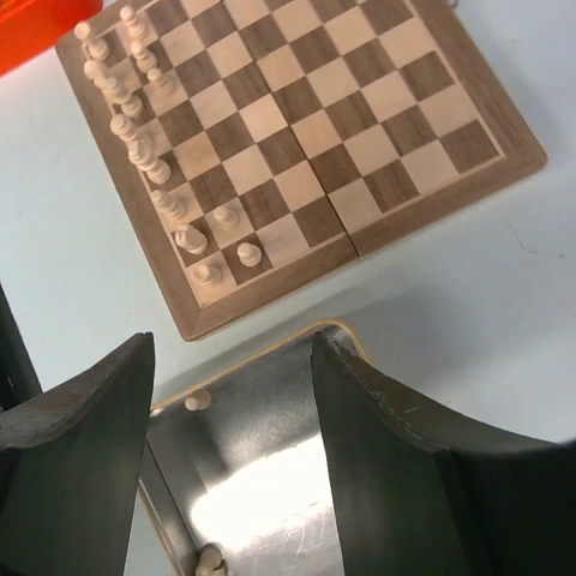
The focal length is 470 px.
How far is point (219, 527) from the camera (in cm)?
35.6
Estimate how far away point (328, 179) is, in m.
0.345
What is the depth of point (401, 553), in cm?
7.6
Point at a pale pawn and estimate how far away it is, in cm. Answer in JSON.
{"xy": [250, 255], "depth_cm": 33.8}
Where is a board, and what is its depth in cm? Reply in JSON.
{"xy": [346, 123], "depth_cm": 34.6}
